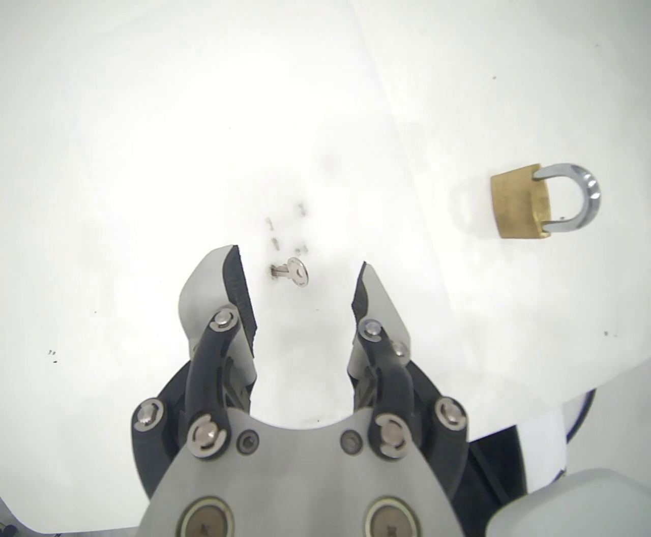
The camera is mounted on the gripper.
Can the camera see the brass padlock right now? yes
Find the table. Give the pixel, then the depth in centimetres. [151, 127], 15.8 centimeters
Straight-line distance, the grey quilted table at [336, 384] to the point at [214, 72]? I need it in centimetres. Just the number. not in this picture
